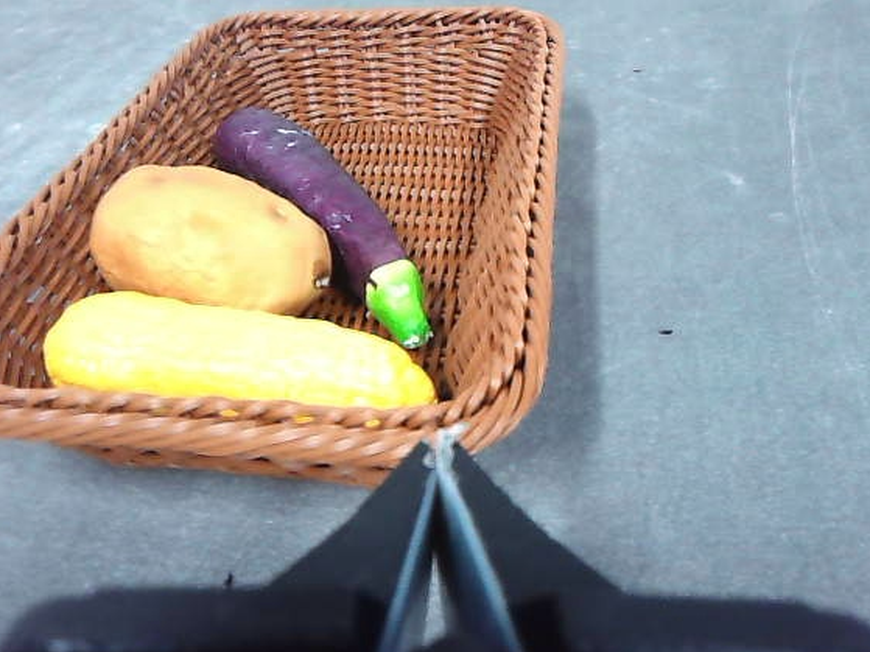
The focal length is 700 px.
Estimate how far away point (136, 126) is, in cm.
30.9
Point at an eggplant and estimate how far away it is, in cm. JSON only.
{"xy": [319, 196], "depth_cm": 27.9}
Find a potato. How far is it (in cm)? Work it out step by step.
Location: (204, 240)
Edge pixels: (92, 216), (330, 257)
Apparent size = √((330 − 92)² + (257 − 216)²) = 242 px
Real size ≈ 8.6 cm
Distance = focal length × real size / apparent size = 700 × 8.6 / 242 = 24.9 cm
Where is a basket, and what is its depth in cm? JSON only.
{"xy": [536, 259], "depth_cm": 22.4}
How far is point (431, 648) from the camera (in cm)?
10.9
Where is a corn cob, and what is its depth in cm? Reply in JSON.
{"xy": [234, 355], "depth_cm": 21.7}
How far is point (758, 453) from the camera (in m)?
0.242
